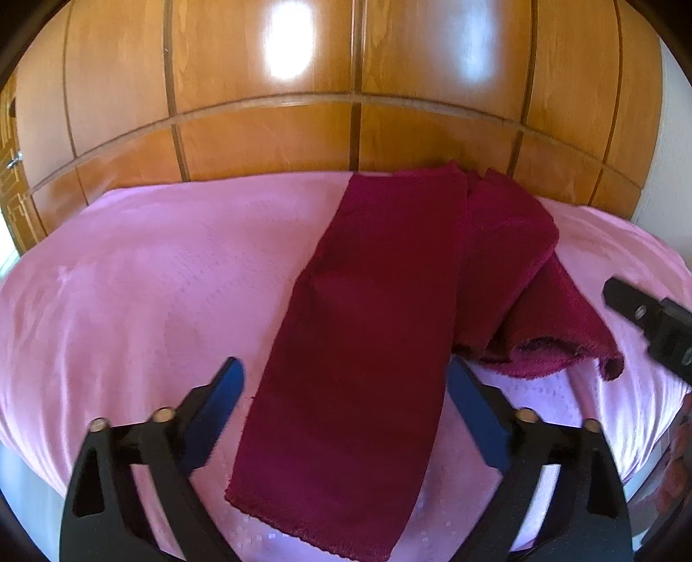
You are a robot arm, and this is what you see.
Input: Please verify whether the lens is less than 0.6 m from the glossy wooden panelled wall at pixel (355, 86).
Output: yes
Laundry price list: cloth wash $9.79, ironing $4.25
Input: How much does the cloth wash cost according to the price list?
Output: The cloth wash costs $9.79.
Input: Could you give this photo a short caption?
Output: A gripper faces a partly folded cloth laid out in front of shiny wooden panels.
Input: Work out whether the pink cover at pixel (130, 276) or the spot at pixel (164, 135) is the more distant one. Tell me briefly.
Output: The spot at pixel (164, 135) lies farther out.
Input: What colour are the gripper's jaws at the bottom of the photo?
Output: Mostly black
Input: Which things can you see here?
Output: Dark red cloth, pink sheet, wooden panels, black gripper jaws
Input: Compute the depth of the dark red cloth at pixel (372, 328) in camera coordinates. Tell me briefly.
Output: About 0.157 m.
